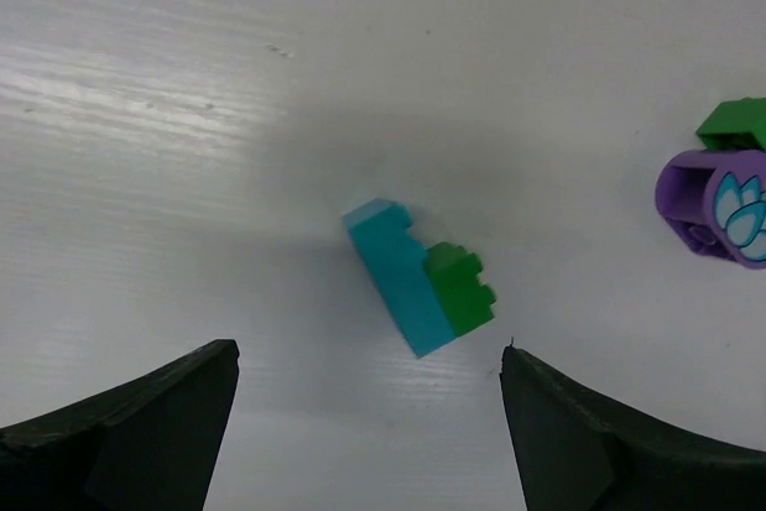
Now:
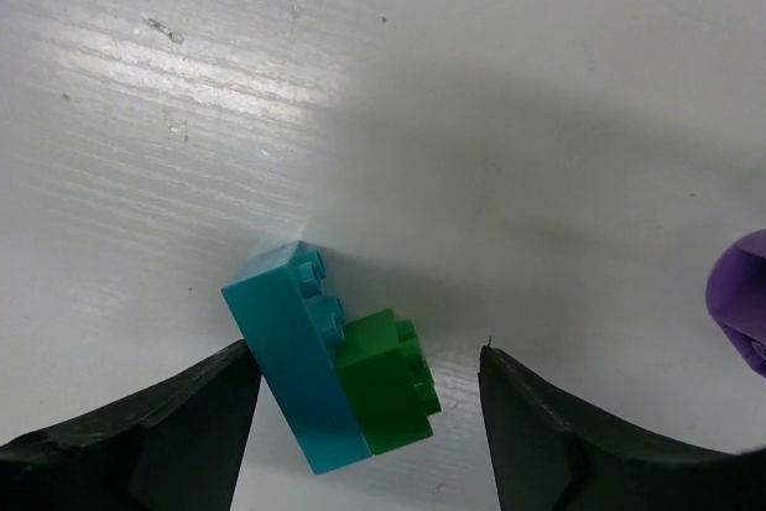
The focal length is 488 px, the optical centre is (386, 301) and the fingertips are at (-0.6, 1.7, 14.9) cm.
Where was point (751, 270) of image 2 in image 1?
[683, 177]
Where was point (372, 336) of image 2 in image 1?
[444, 255]
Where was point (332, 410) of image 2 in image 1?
[427, 306]
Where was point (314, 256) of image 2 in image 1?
[401, 204]
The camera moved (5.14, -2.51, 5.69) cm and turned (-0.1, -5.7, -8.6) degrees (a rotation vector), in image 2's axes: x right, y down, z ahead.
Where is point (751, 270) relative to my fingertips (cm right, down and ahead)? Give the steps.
In image 1: (683, 177)
Lens distortion: small
With the camera's turn undone = (683, 177) rotated by (0.1, 5.7, 8.6) degrees = (771, 220)
Parallax in y = 220 − 270 = -50 px
Pixels from centre = 220 − 301 = -81 px
Depth = (focal length × move down − pixels from centre × move ahead) / parallax = (488 × (-2.51) − (-81) × 5.69) / (-50) = (-1224.88 − (-460.89)) / (-50) = -763.99 / (-50) = 15.3 cm
Right of the camera ≈ 11.7 cm
Down from the camera ≈ -1.0 cm
Offset = (right, down, depth) − fingertips = (11.7, -1.0, 15.3) − (-0.6, 1.7, 14.9) = (12.3, -2.7, 0.4) cm
Would closing now pinch that exact spot? no
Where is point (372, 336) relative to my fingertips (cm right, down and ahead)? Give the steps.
In image 1: (444, 255)
Lens distortion: small
With the camera's turn undone = (444, 255) rotated by (0.1, 5.7, 8.6) degrees = (500, 266)
Parallax in x = 500 − 372 = 128 px
Pixels from centre = 500 − 386 = 114 px
Depth = (focal length × move right − pixels from centre × move ahead) / parallax = (488 × 5.14 − 114 × 5.69) / 128 = (2508.32 − 648.66) / 128 = 1859.66 / 128 = 14.5 cm
Right of the camera = (x − centre x) × depth / focal length = (372 − 386) × 14.5 / 488 = -0.4 cm
Down from the camera = (y − centre y) × depth / focal length = (336 − 301) × 14.5 / 488 = 1.0 cm
Offset = (right, down, depth) − fingertips = (-0.4, 1.0, 14.5) − (-0.6, 1.7, 14.9) = (0.2, -0.7, -0.4) cm
Would closing now pinch that exact spot? yes
